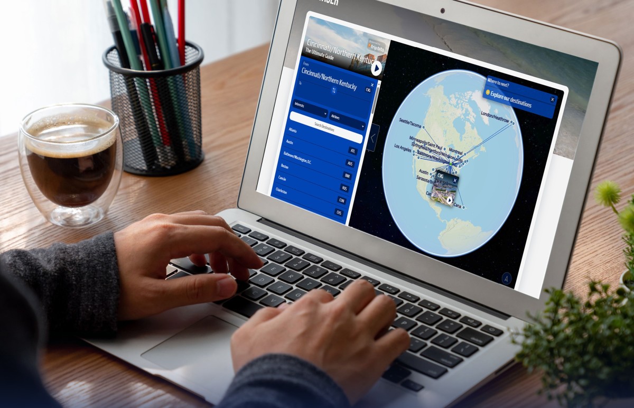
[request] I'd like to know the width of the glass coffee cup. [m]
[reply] 0.088 m
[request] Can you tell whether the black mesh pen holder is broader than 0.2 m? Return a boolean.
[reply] false
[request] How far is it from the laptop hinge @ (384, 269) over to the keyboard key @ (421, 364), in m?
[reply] 0.124 m
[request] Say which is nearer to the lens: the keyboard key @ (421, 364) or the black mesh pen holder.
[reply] the keyboard key
